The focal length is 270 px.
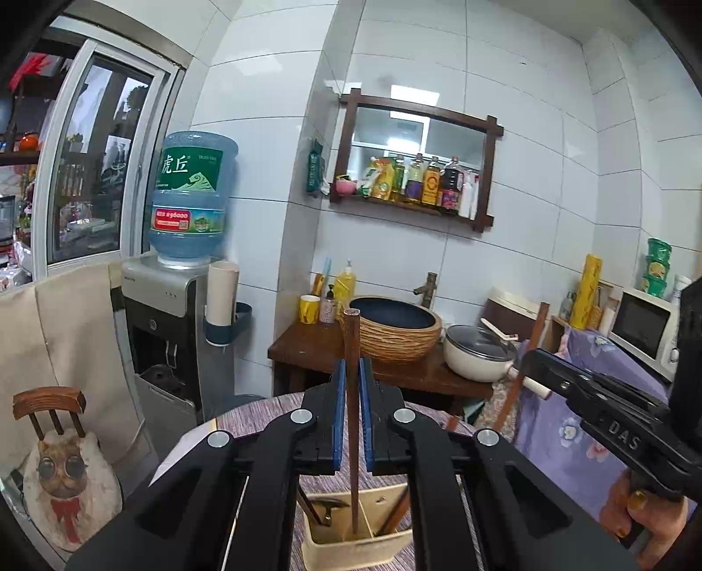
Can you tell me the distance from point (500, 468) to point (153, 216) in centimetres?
87.1

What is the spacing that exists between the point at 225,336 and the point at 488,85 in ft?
5.208

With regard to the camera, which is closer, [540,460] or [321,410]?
[321,410]

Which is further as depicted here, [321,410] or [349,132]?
[349,132]

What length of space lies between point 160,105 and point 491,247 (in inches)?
58.79

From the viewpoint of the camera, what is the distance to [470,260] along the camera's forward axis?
114.6cm

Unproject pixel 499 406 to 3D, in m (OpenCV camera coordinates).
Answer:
(0.522, 0.394, 0.788)

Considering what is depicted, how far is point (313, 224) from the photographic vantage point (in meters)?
1.125

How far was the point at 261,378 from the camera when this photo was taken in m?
0.968

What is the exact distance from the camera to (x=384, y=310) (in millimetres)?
1125

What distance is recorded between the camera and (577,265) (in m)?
1.061

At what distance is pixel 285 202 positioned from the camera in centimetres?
79.7

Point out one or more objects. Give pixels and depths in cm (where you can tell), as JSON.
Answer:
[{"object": "woven basin", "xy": [390, 327], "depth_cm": 81.9}, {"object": "water dispenser", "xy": [166, 316]}, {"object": "cream utensil holder", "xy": [351, 545]}]

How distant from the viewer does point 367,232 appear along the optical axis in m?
1.178

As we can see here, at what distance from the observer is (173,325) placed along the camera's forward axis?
2.083 ft

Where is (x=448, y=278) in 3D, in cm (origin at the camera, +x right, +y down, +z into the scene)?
(44.3, -7.6, 117.8)

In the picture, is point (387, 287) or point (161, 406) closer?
point (161, 406)

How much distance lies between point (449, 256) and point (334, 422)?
3.895 feet
